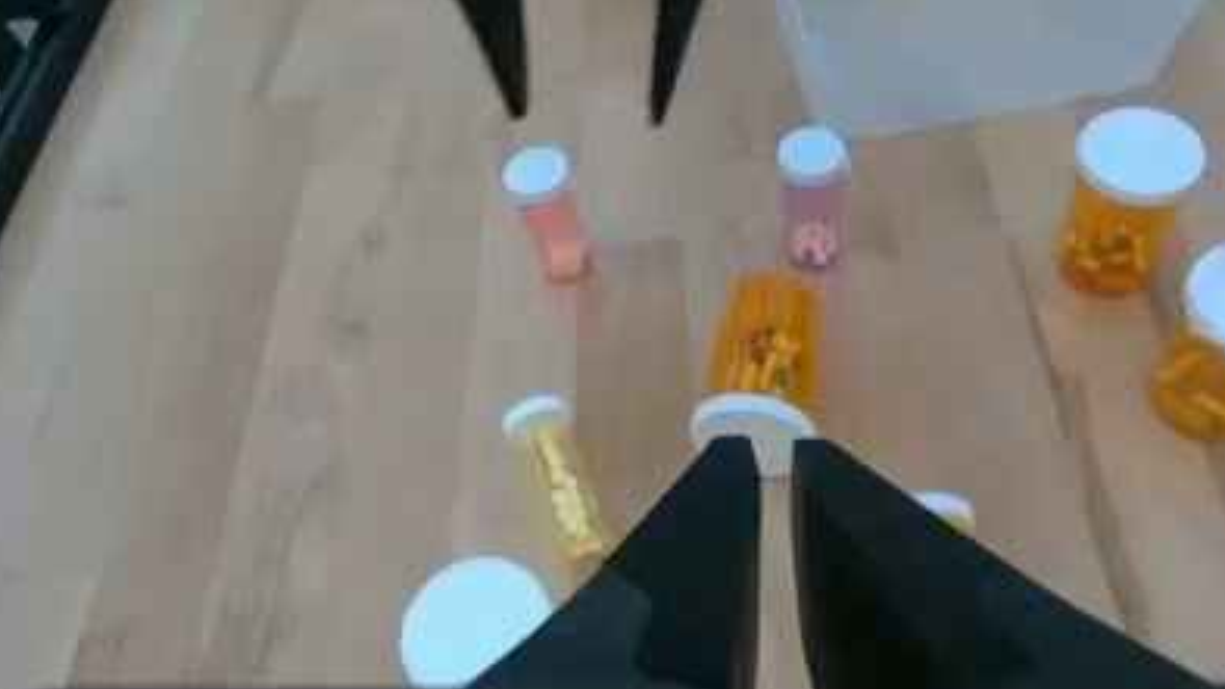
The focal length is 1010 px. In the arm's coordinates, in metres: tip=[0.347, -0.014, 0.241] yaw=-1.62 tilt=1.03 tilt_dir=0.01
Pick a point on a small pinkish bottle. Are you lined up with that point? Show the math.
Small pinkish bottle: at (534, 173)
Where the gripper would land if lowered straight down: below the picture
Offset right in the picture ~ -0.090 m
Offset up in the picture ~ 0.243 m
Picture right, in the arm's axes = (cos(yaw), sin(yaw)) = (cos(-1.62), sin(-1.62)) = (-0.049, -0.999)
Picture up, in the arm's axes = (-sin(yaw), cos(yaw)) = (0.999, -0.049)
Move = offset right * picture right + offset up * picture up = -0.090 * (-0.049, -0.999) + 0.243 * (0.999, -0.049) = (0.247, 0.078) m
Target = tip + move = (0.347, -0.014) + (0.247, 0.078) = (0.594, 0.064) m
Length of the move = sqrt(0.247**2 + 0.078**2) = 0.259 m
Lined up (within 0.02 m)? 0.259 >= 0.02, so no
